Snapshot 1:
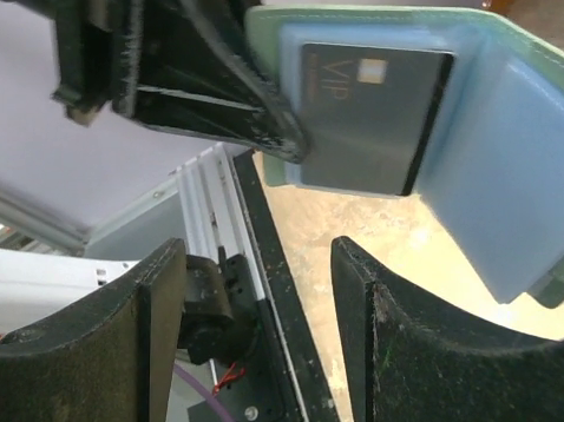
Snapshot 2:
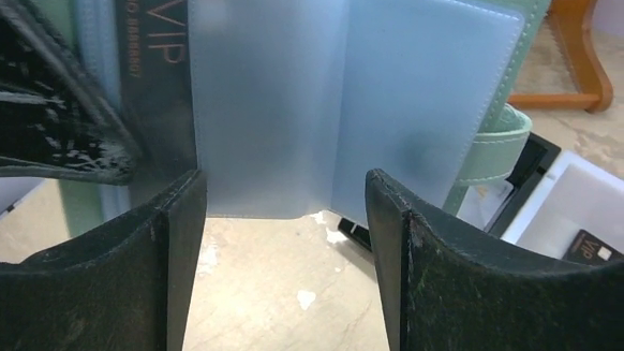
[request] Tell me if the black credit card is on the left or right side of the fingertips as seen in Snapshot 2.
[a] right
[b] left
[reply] b
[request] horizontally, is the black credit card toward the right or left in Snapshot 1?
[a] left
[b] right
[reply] b
